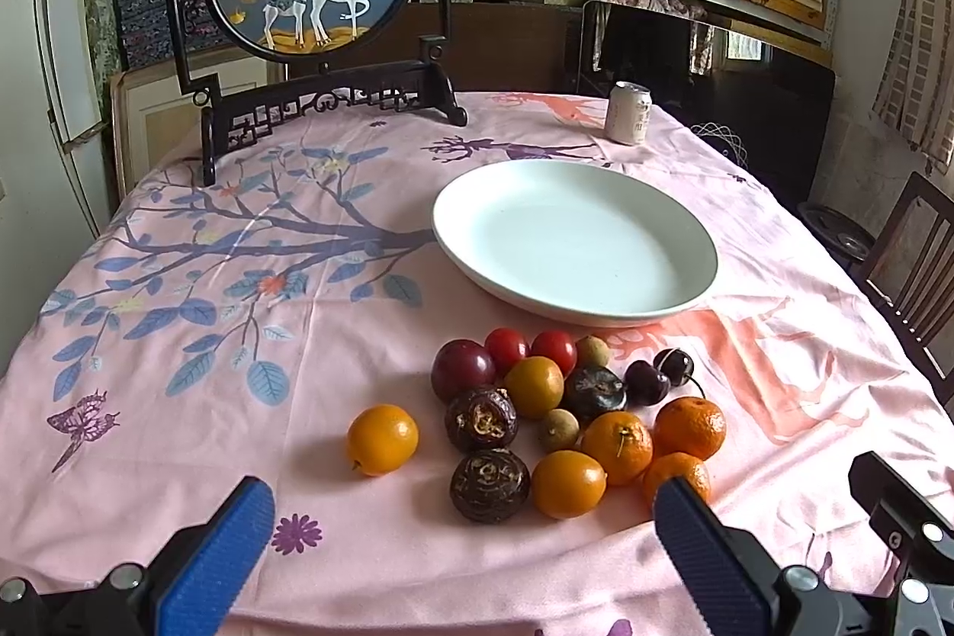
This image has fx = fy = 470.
How wide do my fingers need to spread to hold the dark brown wrinkled fruit at (489,486)? Tell me briefly. 4.0 centimeters
How far do you reckon the dark stand at (235,120) is from the dark brown wrinkled fruit at (489,486)? Tell me briefly. roughly 60.4 centimeters
